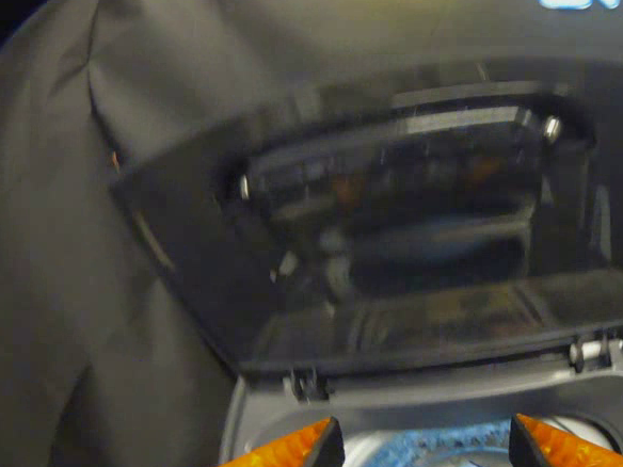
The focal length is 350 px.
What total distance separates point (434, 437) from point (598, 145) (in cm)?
28.3

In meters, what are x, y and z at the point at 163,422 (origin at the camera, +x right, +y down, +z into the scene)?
(-0.310, 0.362, 0.515)

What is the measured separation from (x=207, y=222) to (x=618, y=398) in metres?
0.35

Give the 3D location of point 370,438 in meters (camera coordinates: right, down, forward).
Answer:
(0.038, 0.205, 0.256)

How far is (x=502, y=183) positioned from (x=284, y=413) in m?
0.26

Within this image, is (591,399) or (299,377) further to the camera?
(299,377)

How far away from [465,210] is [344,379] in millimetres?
191

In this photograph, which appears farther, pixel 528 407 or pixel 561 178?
pixel 528 407

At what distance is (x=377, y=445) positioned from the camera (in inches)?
9.76

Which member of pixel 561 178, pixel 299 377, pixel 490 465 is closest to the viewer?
pixel 561 178

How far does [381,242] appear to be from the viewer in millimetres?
212

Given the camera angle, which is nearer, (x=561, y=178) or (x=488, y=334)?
(x=561, y=178)

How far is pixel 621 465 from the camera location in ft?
0.17

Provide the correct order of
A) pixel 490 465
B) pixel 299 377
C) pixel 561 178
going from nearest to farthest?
pixel 561 178
pixel 490 465
pixel 299 377

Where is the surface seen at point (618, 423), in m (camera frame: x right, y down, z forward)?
(0.237, 0.178, 0.159)

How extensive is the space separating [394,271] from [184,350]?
1.729 feet

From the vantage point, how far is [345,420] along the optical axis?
255 mm

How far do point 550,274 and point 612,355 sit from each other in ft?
0.34

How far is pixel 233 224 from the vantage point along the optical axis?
9.49 inches

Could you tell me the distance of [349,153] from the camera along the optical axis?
189mm

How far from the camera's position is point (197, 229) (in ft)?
0.84

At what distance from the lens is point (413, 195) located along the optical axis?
0.615 feet

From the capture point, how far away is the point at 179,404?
0.55 metres
